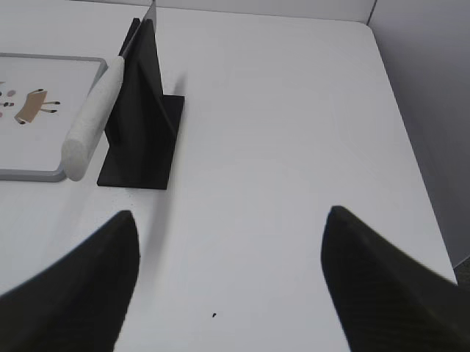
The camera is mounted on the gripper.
<question>How far is the black stand at pixel (143, 110) from the end of the gripper fingers? [mm]</question>
<answer>305 mm.</answer>
